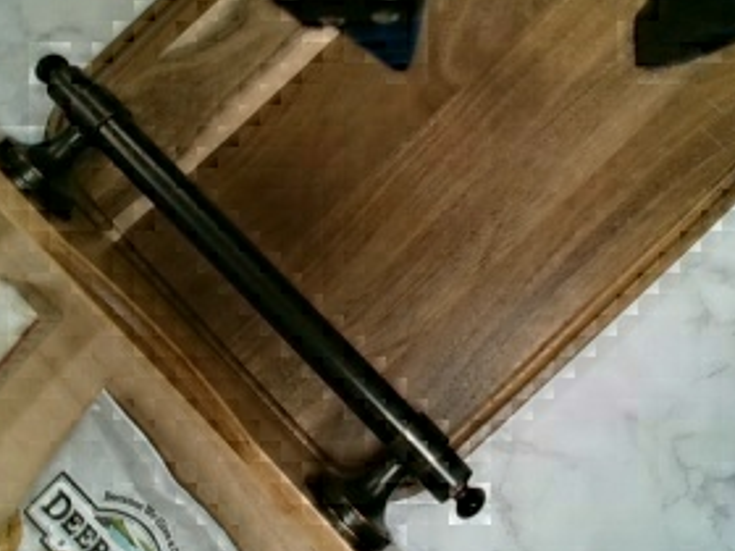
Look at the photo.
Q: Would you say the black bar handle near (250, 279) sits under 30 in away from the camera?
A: yes
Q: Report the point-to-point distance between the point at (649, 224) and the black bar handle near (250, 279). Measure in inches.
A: 8.8 in
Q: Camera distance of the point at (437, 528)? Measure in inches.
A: 17.6 in
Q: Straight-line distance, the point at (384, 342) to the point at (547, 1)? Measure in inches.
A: 8.5 in
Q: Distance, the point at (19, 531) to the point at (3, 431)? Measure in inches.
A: 2.4 in
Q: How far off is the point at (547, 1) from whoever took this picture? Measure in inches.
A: 18.2 in
